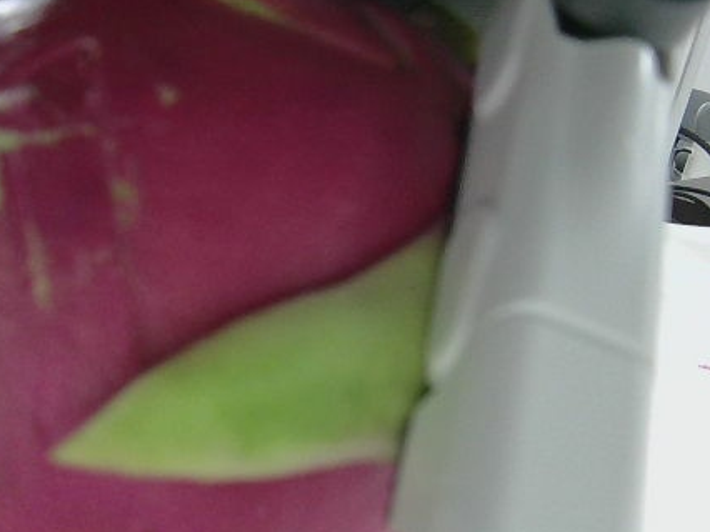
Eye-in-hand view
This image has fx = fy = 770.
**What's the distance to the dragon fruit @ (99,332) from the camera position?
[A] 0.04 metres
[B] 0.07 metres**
[B] 0.07 metres

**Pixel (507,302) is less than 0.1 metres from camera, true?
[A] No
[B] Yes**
[B] Yes

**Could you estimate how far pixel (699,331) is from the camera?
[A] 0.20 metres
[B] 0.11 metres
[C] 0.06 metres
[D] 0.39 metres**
[D] 0.39 metres

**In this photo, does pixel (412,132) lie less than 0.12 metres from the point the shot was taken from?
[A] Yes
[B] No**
[A] Yes

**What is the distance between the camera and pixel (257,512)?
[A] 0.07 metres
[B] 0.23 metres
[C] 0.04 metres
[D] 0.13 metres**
[A] 0.07 metres

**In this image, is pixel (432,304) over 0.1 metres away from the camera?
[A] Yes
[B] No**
[B] No

